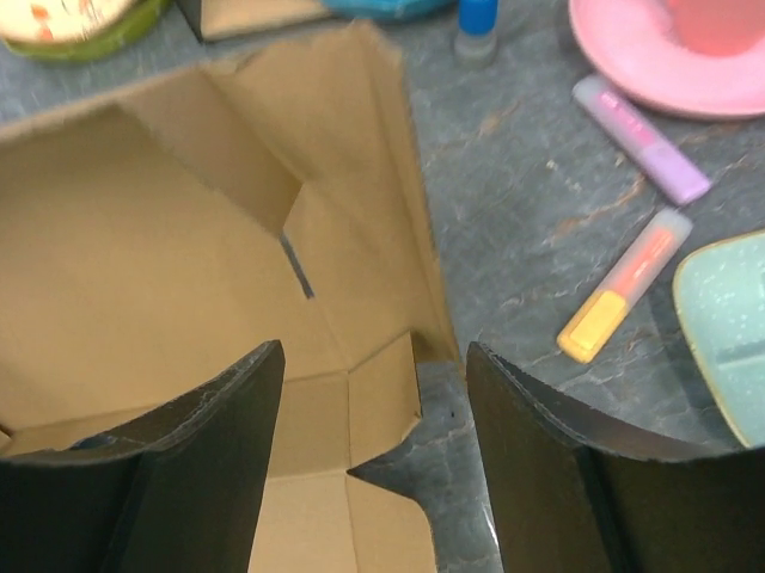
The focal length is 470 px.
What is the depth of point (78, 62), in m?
0.43
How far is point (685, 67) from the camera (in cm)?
33.5
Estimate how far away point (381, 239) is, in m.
0.22
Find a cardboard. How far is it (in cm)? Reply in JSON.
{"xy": [206, 211], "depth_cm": 21.4}
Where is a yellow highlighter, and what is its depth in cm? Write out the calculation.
Pixel: (588, 331)
Endpoints: (610, 272), (640, 296)
Size in pixels = √((640 − 610)² + (296 − 272)²) = 38 px
True size ≈ 2.2 cm
Distance = focal length × true size / size in pixels = 470 × 2.2 / 38 = 27.2 cm
